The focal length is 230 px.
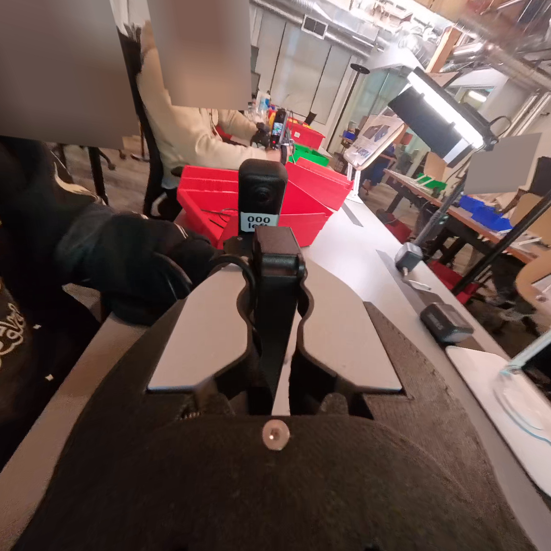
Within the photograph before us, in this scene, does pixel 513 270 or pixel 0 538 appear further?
pixel 513 270

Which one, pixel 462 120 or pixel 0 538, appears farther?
pixel 462 120

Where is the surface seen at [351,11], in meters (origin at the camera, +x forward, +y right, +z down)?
(4.568, 1.500, -5.208)

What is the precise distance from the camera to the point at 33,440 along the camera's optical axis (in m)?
0.19

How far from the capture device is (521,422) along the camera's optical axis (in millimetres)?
363

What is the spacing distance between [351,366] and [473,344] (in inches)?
23.71

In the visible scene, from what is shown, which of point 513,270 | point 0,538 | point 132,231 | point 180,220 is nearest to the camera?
point 0,538

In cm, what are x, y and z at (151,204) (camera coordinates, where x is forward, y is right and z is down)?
(107.7, -57.7, -33.1)

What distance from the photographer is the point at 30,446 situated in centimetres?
18.7

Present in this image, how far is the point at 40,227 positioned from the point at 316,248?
0.52m

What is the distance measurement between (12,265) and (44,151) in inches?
5.73

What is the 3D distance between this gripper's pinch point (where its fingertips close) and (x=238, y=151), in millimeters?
809

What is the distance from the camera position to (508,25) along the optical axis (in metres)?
3.47

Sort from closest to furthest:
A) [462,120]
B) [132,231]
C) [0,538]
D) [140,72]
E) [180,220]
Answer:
[0,538] → [132,231] → [180,220] → [462,120] → [140,72]

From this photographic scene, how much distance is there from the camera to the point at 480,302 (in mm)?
2291

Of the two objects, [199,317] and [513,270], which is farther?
[513,270]

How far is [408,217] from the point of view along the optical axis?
385.5cm

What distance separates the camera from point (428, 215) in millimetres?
2356

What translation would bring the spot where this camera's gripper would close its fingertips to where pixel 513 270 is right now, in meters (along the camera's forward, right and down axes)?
(1.316, 1.506, -0.022)

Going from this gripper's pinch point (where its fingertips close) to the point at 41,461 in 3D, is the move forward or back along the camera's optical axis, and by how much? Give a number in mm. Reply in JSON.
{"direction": "forward", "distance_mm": 38}

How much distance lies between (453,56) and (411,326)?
6.03 m

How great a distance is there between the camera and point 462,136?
62.9cm

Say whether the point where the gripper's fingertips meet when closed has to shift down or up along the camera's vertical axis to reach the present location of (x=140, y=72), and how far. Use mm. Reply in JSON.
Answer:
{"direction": "up", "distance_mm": 669}

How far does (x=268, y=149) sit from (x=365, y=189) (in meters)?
4.46

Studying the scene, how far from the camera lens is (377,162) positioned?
13.387 feet

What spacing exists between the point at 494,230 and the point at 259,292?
2.30 metres

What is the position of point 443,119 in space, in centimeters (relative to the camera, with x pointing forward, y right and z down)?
(64.2, 46.6, -43.3)
